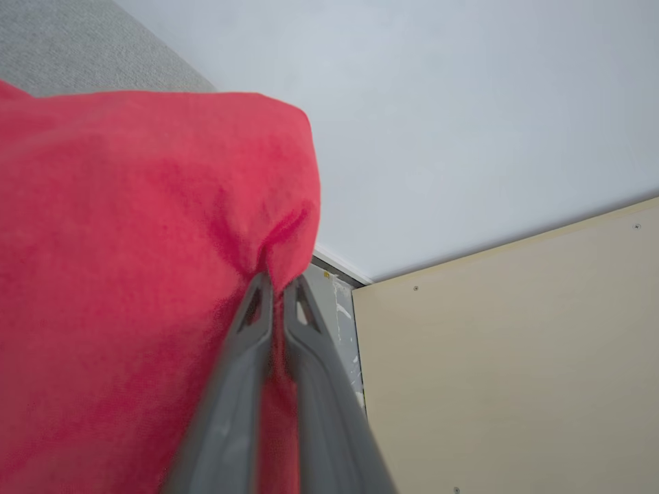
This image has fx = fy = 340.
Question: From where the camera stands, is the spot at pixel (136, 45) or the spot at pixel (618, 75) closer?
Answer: The spot at pixel (136, 45).

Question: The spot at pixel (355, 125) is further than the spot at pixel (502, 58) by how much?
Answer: 92 mm.

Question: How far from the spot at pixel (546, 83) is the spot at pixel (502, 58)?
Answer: 84 mm.

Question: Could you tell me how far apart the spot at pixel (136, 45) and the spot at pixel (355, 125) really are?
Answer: 394 mm.

